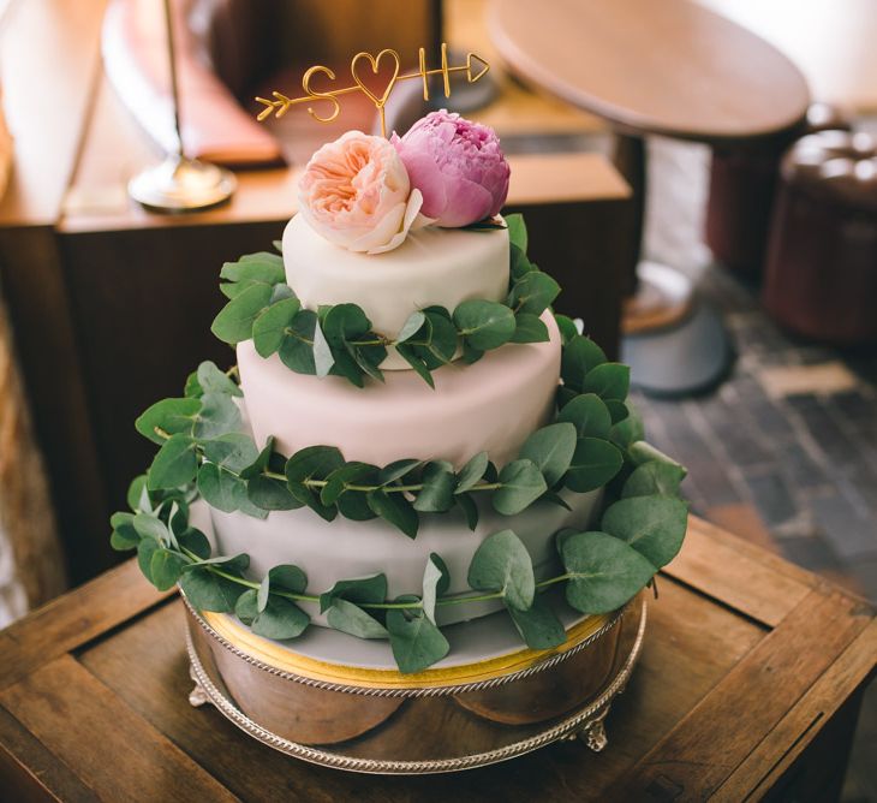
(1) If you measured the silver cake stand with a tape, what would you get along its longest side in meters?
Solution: 0.322 m
